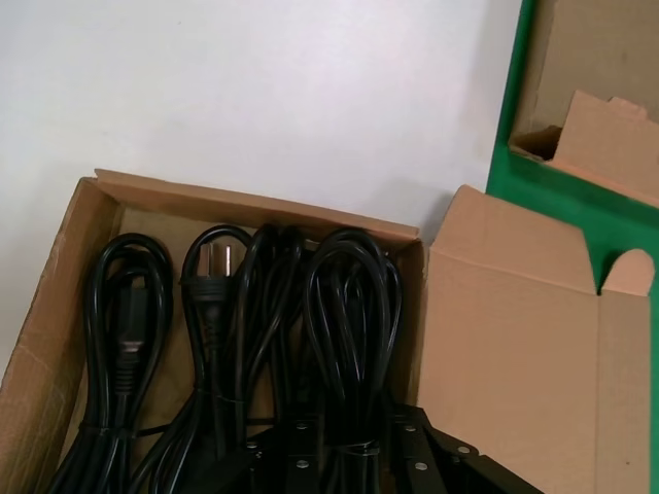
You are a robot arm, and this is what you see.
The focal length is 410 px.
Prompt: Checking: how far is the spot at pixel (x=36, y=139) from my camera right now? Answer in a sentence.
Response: The depth is 24.4 cm.

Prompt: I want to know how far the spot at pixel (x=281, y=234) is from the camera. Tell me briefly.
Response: Depth: 23.9 cm.

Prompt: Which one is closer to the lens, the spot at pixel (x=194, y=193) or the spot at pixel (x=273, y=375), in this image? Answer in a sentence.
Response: That would be the spot at pixel (x=194, y=193).

